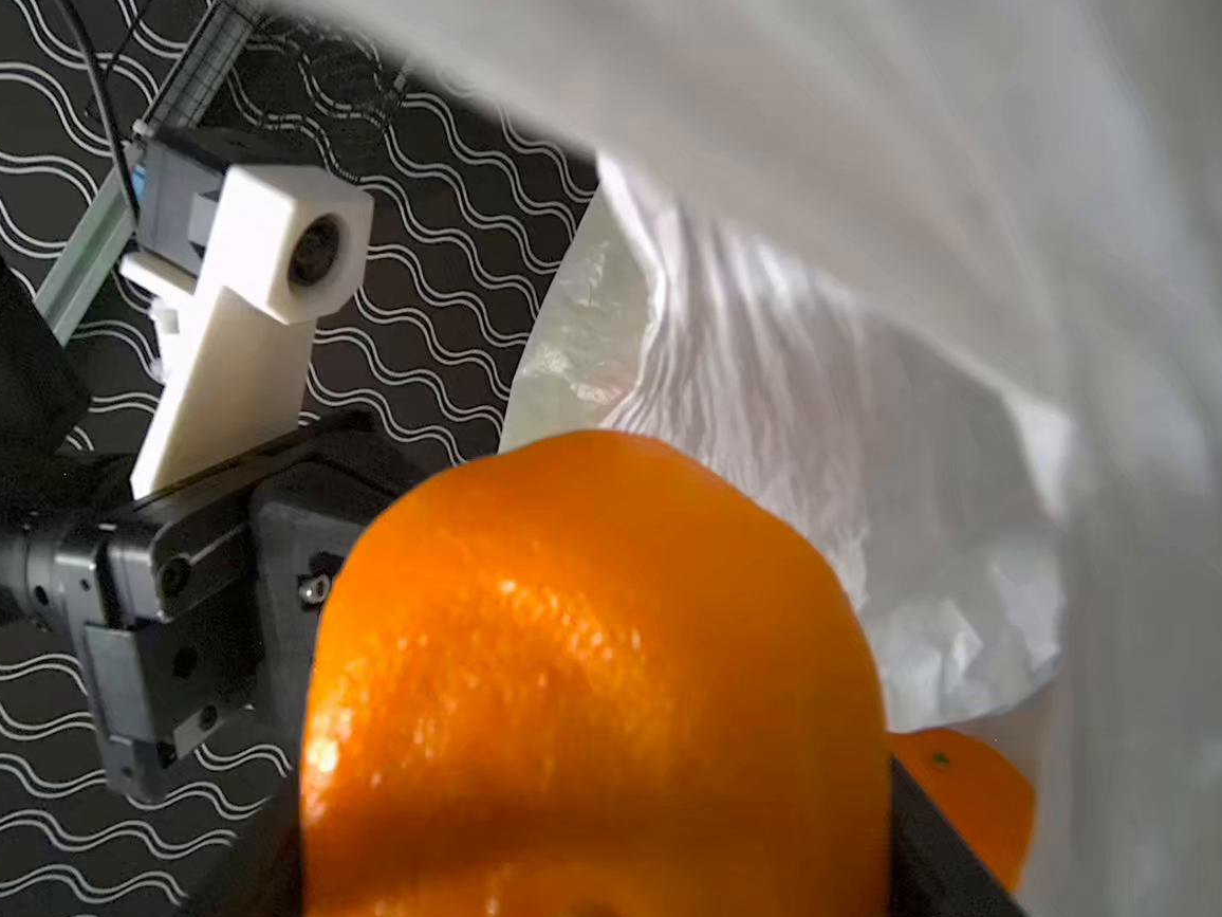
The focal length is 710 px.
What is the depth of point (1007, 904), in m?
0.068
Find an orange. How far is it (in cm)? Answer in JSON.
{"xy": [596, 741], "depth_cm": 6.4}
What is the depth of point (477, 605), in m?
0.069
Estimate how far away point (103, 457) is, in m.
0.218
